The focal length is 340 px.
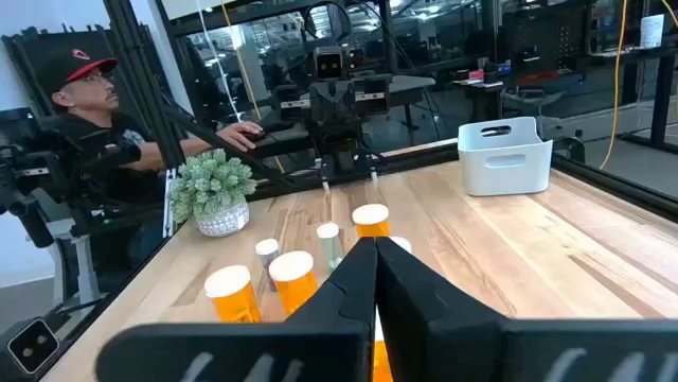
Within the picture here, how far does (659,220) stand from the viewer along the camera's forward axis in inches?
16.28

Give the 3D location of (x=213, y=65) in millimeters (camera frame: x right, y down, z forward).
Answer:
(-1359, -1278, 3466)

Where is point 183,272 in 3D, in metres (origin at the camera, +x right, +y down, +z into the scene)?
(-0.248, 0.121, 0.518)

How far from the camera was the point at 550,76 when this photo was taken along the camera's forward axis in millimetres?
2267

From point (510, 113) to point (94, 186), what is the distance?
11.553ft

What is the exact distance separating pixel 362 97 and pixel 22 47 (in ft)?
7.783

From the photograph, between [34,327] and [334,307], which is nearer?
[334,307]

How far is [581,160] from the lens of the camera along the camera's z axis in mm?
635

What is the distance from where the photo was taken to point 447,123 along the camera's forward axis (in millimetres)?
3449

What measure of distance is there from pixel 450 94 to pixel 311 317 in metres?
3.555

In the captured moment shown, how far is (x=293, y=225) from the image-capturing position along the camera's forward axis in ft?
1.975

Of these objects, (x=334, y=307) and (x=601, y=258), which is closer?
(x=334, y=307)

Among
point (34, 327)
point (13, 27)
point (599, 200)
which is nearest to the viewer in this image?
point (34, 327)

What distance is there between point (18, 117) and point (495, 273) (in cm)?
82.9

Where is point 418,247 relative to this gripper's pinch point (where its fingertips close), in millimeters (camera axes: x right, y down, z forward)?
(84, 56, 350)

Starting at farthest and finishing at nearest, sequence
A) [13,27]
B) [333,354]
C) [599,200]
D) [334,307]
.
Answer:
[13,27], [599,200], [334,307], [333,354]

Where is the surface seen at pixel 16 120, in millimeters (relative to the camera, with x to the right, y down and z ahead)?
(-594, -128, 612)

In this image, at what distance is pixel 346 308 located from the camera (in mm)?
63

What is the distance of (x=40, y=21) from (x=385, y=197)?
2778 millimetres

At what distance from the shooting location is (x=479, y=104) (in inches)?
107.23

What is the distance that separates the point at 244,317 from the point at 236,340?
0.340 meters

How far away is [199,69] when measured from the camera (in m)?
3.482

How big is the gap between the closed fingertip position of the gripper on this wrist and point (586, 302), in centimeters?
30.8

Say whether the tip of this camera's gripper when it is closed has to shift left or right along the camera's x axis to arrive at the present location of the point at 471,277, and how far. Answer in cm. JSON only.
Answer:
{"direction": "right", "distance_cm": 12.7}

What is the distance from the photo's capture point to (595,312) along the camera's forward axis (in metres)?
0.305

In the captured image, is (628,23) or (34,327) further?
(628,23)

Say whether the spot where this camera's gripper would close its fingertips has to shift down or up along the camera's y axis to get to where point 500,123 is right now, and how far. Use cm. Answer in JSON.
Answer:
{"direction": "up", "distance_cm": 15.5}
